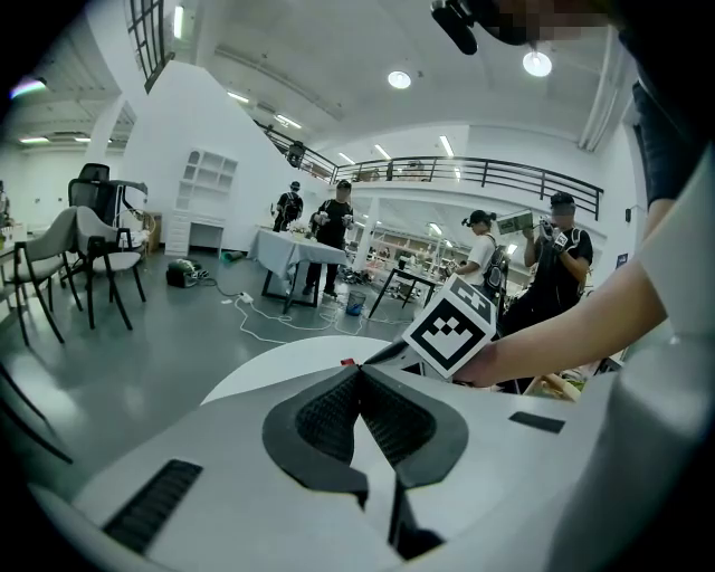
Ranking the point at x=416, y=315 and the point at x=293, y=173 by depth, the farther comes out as the point at x=293, y=173.
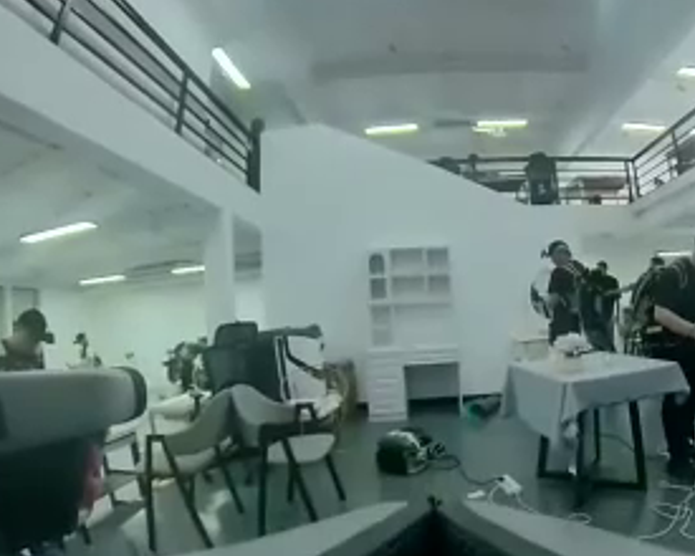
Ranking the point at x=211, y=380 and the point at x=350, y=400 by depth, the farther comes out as the point at x=350, y=400.
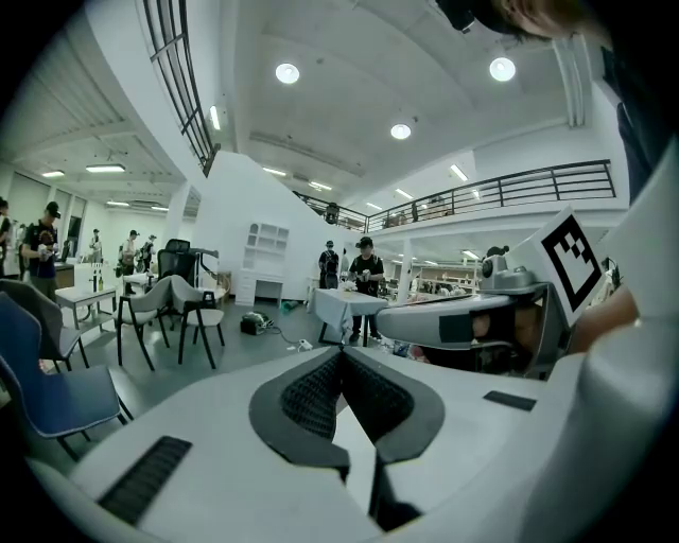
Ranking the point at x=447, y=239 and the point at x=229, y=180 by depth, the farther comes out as the point at x=447, y=239.
